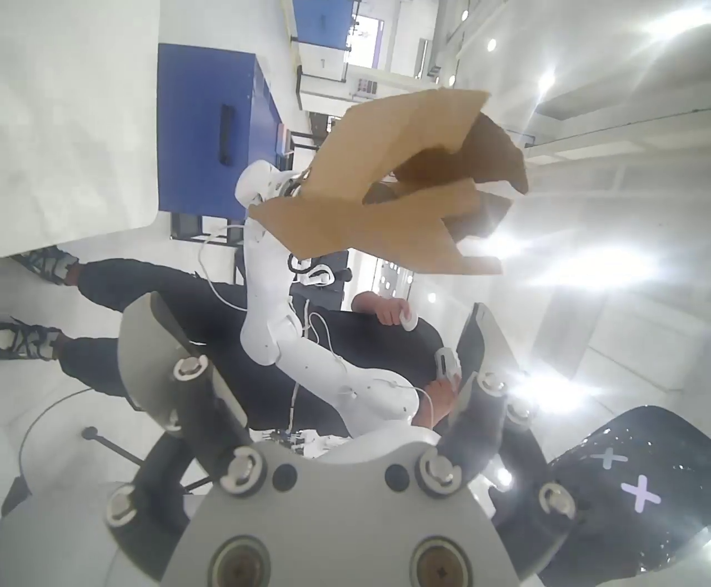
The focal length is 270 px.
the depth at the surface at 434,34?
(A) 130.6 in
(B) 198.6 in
B
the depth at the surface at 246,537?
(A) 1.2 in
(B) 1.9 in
B
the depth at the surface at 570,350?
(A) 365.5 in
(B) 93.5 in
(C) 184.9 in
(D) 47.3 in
C
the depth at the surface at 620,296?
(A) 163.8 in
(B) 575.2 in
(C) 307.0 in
A
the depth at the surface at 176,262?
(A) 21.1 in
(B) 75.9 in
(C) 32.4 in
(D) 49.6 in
B
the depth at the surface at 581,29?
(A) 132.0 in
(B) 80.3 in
A
